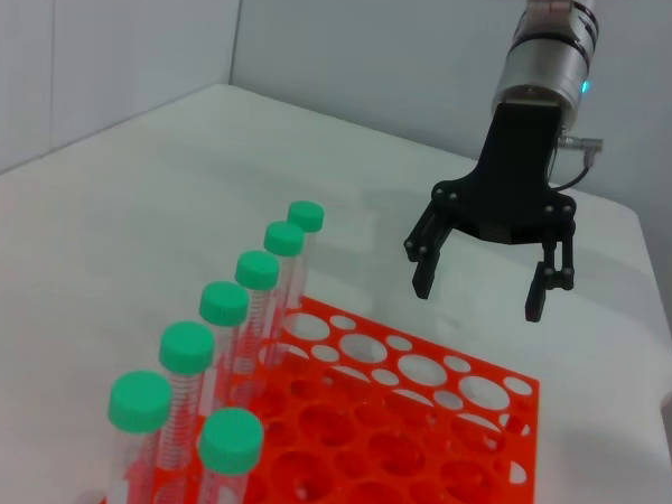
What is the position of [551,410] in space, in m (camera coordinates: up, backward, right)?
(-0.110, -0.477, 0.148)

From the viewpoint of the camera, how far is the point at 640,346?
0.584m

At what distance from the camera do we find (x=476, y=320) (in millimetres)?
558

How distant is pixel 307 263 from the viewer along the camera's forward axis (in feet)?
1.305

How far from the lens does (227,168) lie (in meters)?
0.706

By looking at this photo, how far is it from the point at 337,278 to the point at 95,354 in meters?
0.214

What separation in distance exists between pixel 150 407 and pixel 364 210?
48.2 cm

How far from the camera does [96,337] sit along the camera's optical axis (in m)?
0.431

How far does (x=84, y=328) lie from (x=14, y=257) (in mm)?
95

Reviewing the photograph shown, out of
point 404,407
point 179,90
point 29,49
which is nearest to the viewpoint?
point 404,407

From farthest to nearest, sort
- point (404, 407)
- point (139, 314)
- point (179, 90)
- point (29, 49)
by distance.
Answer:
point (179, 90), point (29, 49), point (139, 314), point (404, 407)

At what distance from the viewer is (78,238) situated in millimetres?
525

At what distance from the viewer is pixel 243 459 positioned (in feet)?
0.742

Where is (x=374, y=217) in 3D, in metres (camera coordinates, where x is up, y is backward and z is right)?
(0.034, -0.685, 0.039)

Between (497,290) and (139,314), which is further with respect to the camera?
(497,290)

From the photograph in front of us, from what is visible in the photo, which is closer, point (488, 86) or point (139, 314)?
point (139, 314)

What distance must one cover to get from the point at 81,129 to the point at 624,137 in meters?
0.636

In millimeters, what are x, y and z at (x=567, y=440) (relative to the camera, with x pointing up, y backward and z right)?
(-124, -453, 151)

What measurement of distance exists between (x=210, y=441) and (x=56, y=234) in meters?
0.352

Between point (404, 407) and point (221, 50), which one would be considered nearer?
point (404, 407)

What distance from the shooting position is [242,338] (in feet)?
1.118

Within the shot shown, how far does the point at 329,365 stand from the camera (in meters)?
0.380

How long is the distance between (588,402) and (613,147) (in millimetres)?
475
